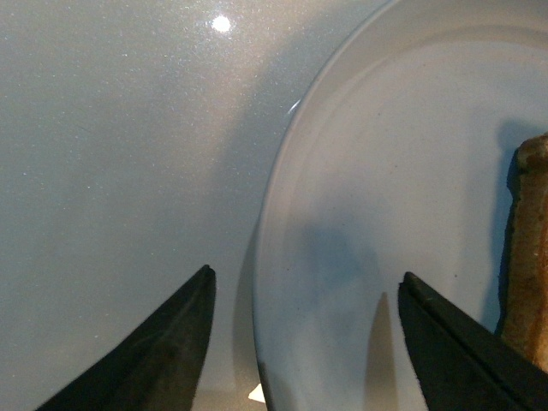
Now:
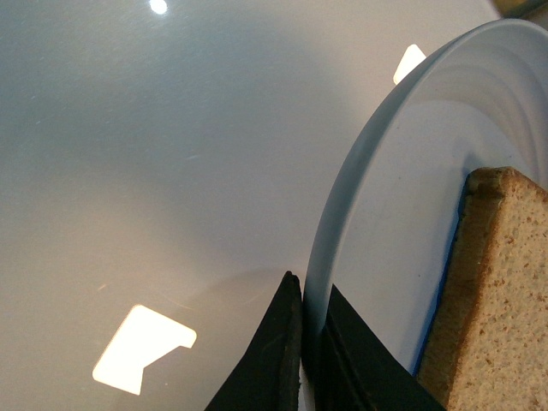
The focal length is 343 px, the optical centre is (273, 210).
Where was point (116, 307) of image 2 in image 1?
out of view
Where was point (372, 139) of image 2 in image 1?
moved
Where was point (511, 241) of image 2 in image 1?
out of view
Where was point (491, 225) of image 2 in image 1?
moved
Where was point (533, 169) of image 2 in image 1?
out of view
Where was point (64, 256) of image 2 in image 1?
out of view
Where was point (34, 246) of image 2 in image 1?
out of view
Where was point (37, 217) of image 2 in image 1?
out of view
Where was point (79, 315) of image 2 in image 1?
out of view
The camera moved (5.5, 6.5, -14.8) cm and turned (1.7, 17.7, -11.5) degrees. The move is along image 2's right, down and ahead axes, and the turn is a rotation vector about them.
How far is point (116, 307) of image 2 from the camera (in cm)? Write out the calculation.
Same point in image 1: out of view, so can't triangulate
Depth by eye ≈ 23.7 cm
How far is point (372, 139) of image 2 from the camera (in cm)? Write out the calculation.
Same point in image 1: it moved, so can't triangulate
Depth by eye ≈ 8.5 cm
